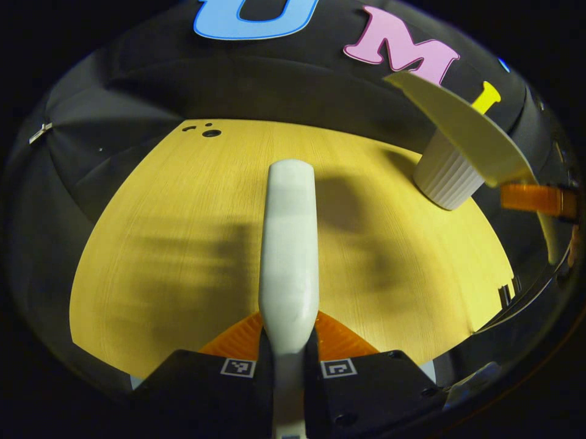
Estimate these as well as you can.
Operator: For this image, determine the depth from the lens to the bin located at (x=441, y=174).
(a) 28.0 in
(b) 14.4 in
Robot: (b) 14.4 in
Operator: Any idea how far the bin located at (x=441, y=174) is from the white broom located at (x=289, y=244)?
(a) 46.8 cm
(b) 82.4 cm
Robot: (a) 46.8 cm
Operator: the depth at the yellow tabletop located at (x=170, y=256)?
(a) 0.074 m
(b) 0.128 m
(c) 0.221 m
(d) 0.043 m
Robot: (c) 0.221 m
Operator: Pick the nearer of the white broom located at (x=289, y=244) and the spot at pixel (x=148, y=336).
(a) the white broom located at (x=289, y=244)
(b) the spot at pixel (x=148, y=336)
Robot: (a) the white broom located at (x=289, y=244)
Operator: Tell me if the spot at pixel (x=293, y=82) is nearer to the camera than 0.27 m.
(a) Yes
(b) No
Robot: (b) No
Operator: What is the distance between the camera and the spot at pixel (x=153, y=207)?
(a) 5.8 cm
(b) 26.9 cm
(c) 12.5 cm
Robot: (b) 26.9 cm
